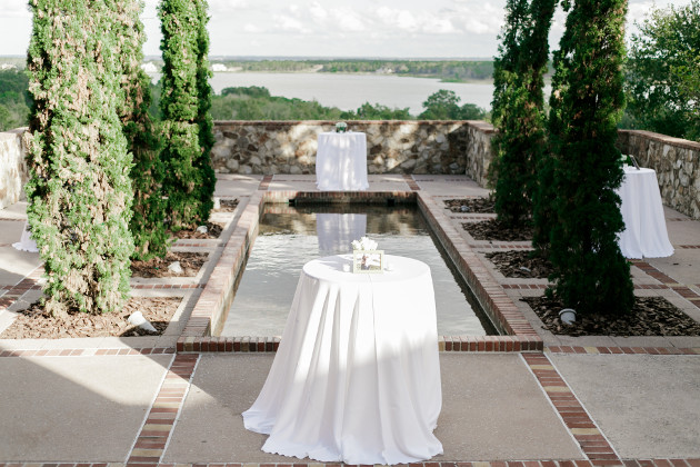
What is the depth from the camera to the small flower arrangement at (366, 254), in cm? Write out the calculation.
Edge pixels: (365, 236), (365, 272)
Real size across the line of sight ≈ 23.6 cm
Size in the image = 272 - 236 = 36 px
Focal length ≈ 760 px
Depth = focal length · real size / size in the image = 760 · 23.6 / 36 = 498.2 cm
